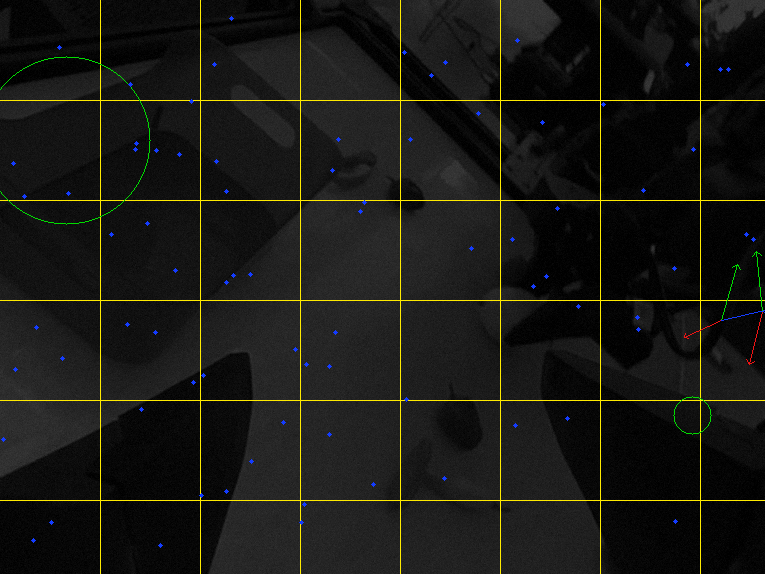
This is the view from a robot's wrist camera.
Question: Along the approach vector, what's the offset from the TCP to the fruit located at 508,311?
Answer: 32.3 centimetres

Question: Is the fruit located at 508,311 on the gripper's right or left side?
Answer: Right

